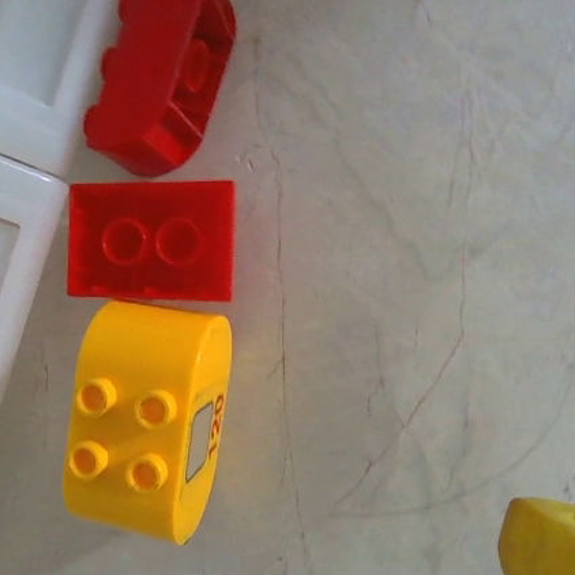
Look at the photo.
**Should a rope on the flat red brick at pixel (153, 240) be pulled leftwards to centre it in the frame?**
no

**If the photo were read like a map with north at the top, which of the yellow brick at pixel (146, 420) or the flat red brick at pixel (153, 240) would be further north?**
the flat red brick

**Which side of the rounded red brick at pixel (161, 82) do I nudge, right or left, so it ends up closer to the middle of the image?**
left

